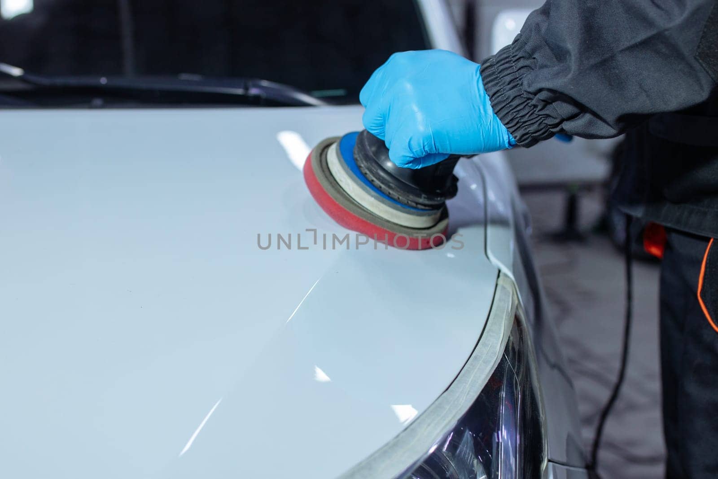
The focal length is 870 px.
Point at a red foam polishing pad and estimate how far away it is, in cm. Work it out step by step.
Position in the image: (362, 215)
Edge pixels: (303, 170), (435, 246)
Apparent size = √((435 - 303)² + (246 - 170)²) = 152 px
True size ≈ 13.7 cm
Depth = focal length · true size / apparent size = 870 · 13.7 / 152 = 78.4 cm
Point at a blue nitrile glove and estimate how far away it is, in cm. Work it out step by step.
Position in the image: (431, 108)
Edge pixels: (362, 88), (514, 140)
Apparent size = √((514 - 362)² + (140 - 88)²) = 161 px
True size ≈ 14.6 cm
Depth = focal length · true size / apparent size = 870 · 14.6 / 161 = 78.9 cm
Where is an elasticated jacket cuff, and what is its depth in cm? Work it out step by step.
Position in the image: (514, 97)
Edge pixels: (495, 54), (535, 143)
Apparent size = √((535 - 495)² + (143 - 54)²) = 98 px
True size ≈ 8.7 cm
Depth = focal length · true size / apparent size = 870 · 8.7 / 98 = 77.2 cm
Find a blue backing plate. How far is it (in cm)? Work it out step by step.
Position in the image: (357, 172)
Edge pixels: (339, 140), (413, 210)
Apparent size = √((413 - 339)² + (210 - 140)²) = 102 px
True size ≈ 9.6 cm
Depth = focal length · true size / apparent size = 870 · 9.6 / 102 = 81.9 cm
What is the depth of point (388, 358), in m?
0.670
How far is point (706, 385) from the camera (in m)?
0.886
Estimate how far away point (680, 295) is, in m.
0.934
